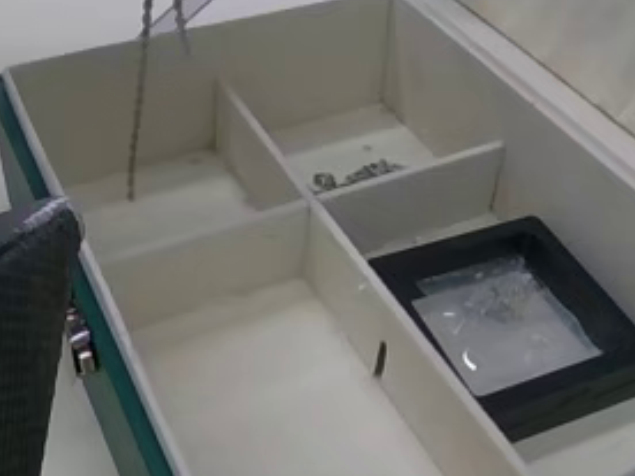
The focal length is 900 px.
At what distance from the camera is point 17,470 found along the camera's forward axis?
0.270ft

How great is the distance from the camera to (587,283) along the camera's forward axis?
0.958 ft

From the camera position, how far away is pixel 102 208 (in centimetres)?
33.7

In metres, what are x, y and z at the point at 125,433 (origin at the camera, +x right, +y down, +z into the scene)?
(-0.046, 0.047, 0.221)

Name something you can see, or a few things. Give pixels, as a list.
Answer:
- thin silver chain [143, 63]

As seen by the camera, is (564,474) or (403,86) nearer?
(564,474)

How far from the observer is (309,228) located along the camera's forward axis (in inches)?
11.69

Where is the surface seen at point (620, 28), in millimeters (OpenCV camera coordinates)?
(104, -72, 306)

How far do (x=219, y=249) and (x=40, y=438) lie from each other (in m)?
0.200

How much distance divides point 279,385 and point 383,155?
0.399ft

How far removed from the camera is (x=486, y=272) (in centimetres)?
30.4

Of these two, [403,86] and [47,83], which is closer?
[47,83]

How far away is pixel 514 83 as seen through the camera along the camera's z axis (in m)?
0.318

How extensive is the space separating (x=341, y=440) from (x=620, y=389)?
0.277 ft

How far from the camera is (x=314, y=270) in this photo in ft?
0.980

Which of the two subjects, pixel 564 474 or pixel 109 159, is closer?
pixel 564 474

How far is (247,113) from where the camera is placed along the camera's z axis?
1.088 ft

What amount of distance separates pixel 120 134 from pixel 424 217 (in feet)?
0.388
